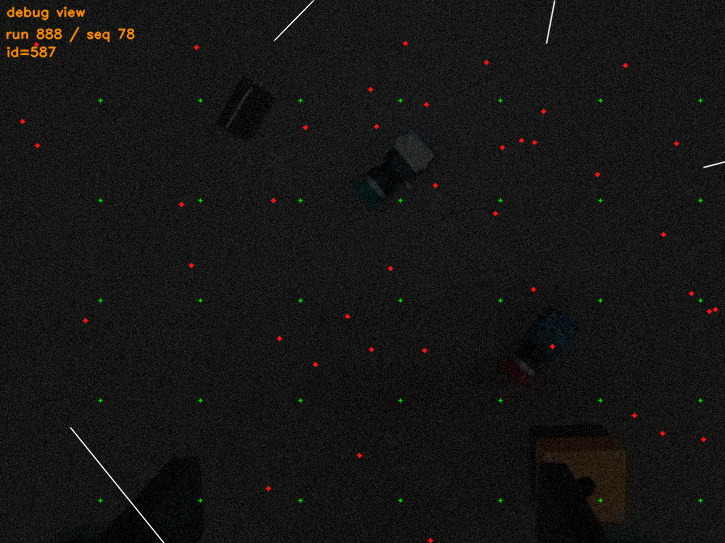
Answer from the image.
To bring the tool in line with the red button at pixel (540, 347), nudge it right.
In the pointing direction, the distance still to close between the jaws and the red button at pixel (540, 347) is 38.1 centimeters.
